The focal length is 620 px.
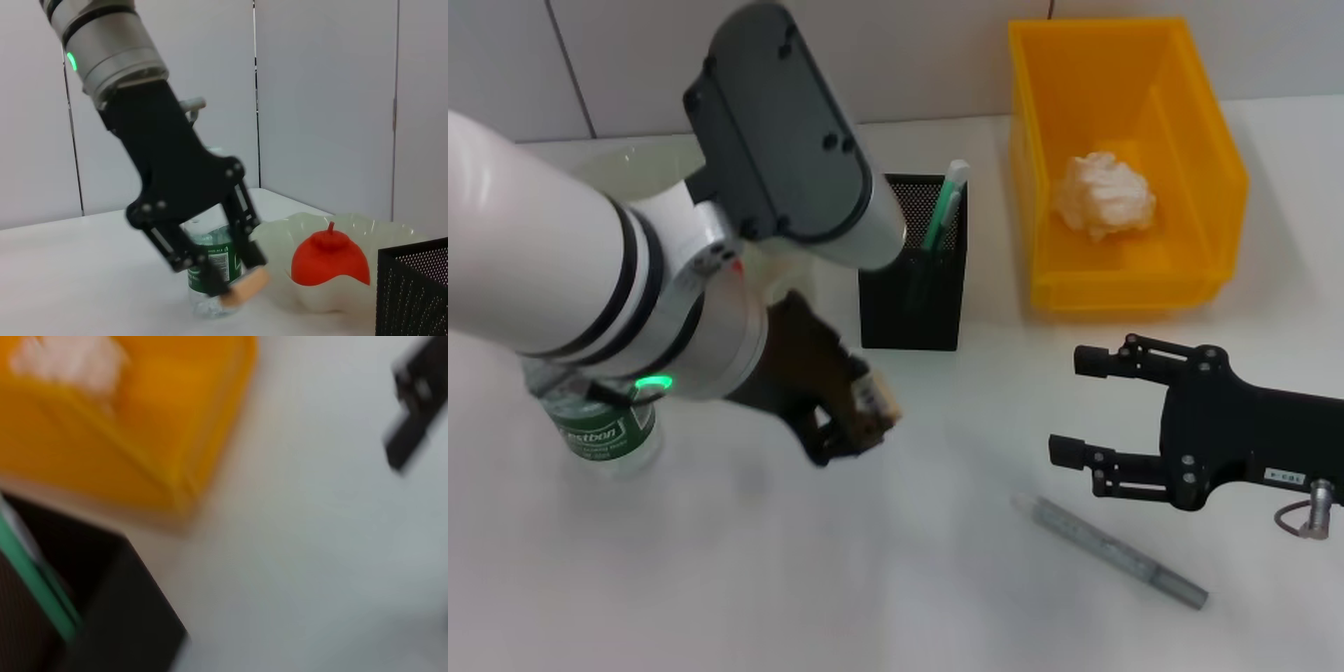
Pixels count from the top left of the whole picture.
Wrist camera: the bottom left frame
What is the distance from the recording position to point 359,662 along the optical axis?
1.036 feet

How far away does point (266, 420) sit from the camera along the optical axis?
40.5 cm

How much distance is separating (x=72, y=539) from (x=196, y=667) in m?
0.102

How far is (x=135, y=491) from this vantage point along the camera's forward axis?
347mm

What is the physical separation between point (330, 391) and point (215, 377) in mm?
97

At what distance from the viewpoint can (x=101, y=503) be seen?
0.393 meters

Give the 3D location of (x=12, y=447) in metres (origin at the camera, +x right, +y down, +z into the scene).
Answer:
(-0.120, -0.032, 0.362)

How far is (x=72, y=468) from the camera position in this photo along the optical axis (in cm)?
35.5

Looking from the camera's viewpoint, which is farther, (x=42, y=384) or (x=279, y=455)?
(x=279, y=455)

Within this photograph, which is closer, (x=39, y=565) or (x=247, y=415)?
(x=39, y=565)

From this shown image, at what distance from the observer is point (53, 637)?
1.098 feet

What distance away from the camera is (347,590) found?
1.106ft

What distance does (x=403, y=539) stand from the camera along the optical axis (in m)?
0.347

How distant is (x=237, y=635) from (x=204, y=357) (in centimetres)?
19.0

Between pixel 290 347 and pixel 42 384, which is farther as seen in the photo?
pixel 290 347

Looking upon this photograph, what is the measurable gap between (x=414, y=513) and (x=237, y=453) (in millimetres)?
114

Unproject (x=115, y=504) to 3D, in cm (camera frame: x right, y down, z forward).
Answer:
(-6.7, 0.1, 39.0)
